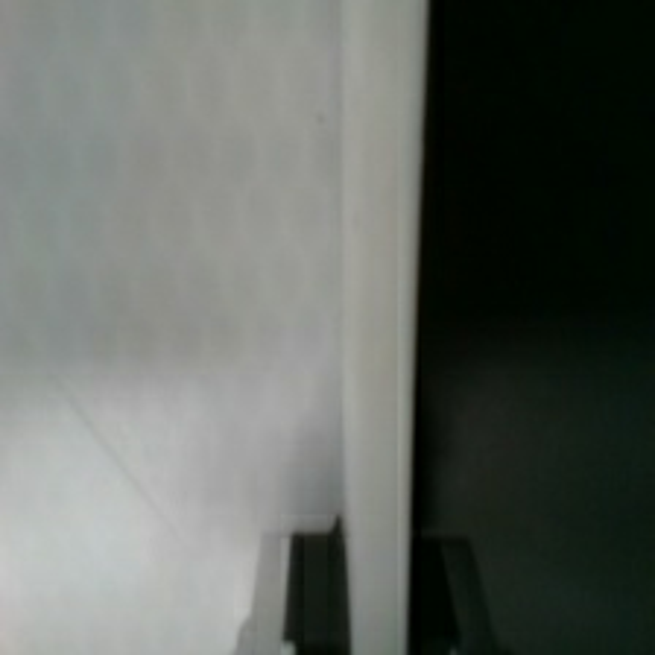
Estimate the distance that separates the surface at (589, 141) and the surface at (589, 250). Measure in cm. 1
depth of the surface at (589, 141)
Measure in cm. 8
Quick sanity check: the surface at (533, 460) more than 5.7 centimeters out from the camera? Yes
What's the distance to the surface at (577, 492) from the camera position? Measure in cm. 9
how far away is the surface at (627, 443) from the camera in this shot
Measure in cm. 9
Looking at this photo, what's the depth of the surface at (638, 80)? Measure in cm. 8
